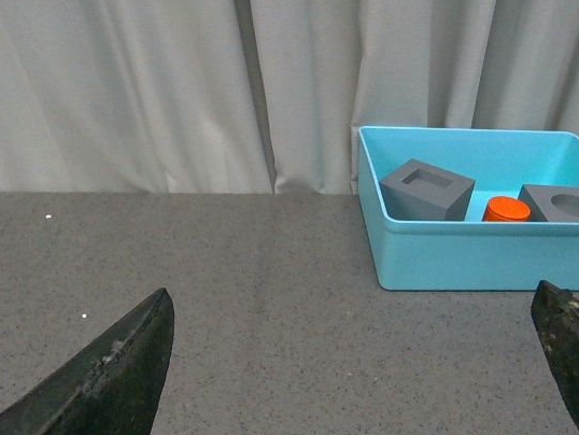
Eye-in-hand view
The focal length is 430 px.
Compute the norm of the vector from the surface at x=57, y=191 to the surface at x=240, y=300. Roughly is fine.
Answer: 384 mm
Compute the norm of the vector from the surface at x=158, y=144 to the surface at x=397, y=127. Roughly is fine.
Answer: 344 mm
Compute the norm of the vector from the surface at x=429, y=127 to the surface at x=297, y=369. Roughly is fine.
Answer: 414 mm
